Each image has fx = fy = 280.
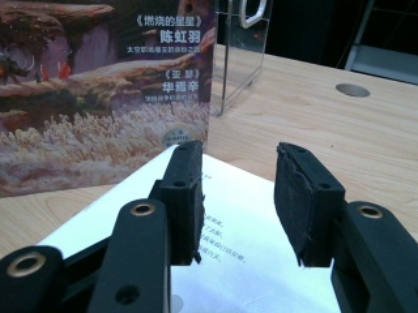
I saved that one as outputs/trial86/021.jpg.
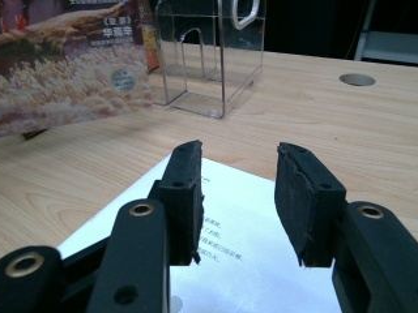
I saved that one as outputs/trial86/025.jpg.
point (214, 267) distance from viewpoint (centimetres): 14.2
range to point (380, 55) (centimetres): 158.3
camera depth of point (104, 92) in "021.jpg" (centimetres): 20.0
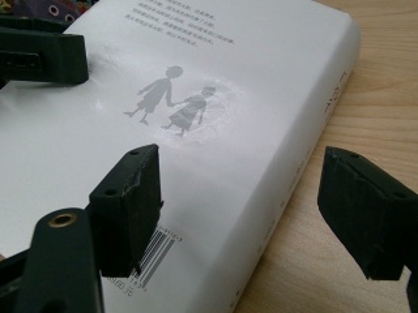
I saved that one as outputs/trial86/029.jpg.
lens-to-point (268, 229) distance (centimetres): 13.2
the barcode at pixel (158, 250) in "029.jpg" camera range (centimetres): 10.1
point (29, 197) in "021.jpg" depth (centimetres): 22.5
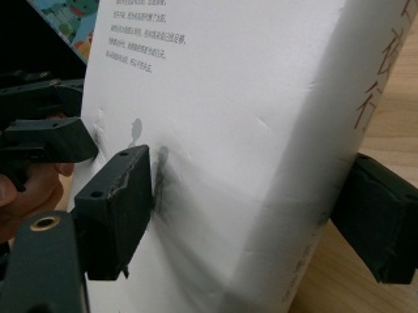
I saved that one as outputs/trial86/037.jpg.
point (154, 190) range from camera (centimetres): 10.2
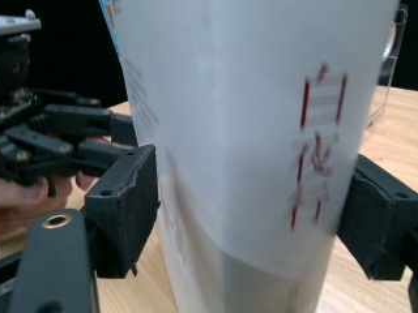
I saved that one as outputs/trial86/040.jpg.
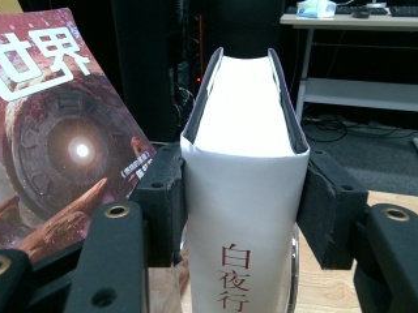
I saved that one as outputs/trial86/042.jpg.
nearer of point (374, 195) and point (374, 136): point (374, 195)
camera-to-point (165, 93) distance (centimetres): 143.1
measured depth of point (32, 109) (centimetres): 18.9
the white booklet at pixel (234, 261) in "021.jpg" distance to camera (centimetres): 14.1
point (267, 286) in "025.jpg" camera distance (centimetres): 13.2
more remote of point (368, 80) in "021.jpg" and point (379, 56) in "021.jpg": point (379, 56) in "021.jpg"
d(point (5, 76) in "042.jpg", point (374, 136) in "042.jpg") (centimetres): 200.2
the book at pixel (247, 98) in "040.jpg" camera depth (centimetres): 5.5
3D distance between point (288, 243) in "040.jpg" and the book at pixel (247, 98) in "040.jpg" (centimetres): 4.2
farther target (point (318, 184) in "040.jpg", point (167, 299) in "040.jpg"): point (167, 299) in "040.jpg"
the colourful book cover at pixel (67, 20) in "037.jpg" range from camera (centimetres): 28.4
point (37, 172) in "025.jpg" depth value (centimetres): 28.1
